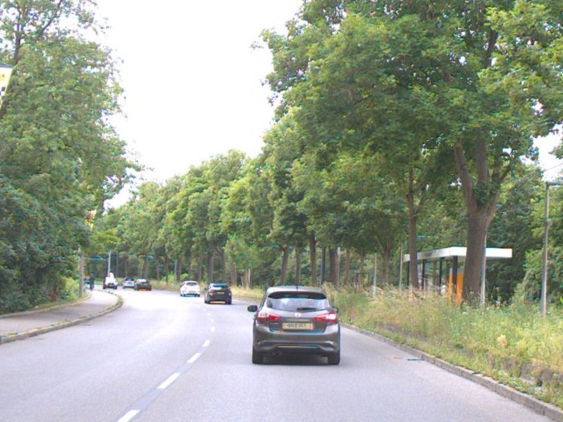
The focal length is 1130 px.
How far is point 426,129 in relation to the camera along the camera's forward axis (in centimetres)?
2932

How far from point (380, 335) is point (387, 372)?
13.2m

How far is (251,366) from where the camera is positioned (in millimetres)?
21480

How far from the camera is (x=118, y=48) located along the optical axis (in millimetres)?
48082

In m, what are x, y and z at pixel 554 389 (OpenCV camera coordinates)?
(3.50, 2.17, 14.11)

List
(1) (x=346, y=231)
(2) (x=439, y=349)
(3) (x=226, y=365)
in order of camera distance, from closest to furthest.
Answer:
(3) (x=226, y=365), (2) (x=439, y=349), (1) (x=346, y=231)

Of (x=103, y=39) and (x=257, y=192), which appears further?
(x=257, y=192)

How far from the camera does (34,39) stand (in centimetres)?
4790

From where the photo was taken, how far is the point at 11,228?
4124cm

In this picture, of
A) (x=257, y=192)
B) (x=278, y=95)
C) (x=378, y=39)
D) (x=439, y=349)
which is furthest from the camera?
(x=257, y=192)

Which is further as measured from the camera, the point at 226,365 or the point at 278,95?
the point at 278,95

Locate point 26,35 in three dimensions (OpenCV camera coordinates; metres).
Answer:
(-10.23, -6.73, 46.61)

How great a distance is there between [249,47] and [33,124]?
16.4m

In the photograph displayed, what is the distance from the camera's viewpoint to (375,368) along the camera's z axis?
21.2 metres

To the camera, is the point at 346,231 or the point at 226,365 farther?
the point at 346,231

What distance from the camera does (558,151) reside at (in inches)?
530

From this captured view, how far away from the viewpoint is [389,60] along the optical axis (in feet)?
93.2

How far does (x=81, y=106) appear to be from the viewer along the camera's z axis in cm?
4385

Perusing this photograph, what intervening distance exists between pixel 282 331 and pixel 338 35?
35.5 ft

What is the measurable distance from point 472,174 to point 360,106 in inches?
271

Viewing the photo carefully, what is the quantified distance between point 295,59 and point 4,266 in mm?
15745

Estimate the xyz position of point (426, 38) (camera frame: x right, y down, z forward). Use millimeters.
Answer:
(3722, -4207, 28931)

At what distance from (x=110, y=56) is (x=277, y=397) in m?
36.8
